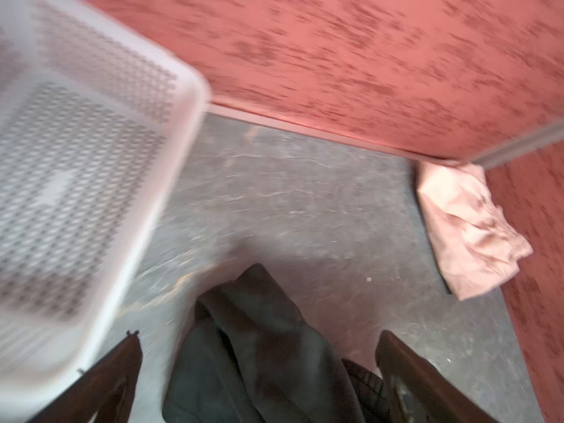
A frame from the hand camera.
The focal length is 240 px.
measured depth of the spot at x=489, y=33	0.384 metres
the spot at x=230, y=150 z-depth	0.418 metres
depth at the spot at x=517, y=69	0.464 metres
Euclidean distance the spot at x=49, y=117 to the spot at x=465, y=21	0.589 metres
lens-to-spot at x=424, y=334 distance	0.507 metres
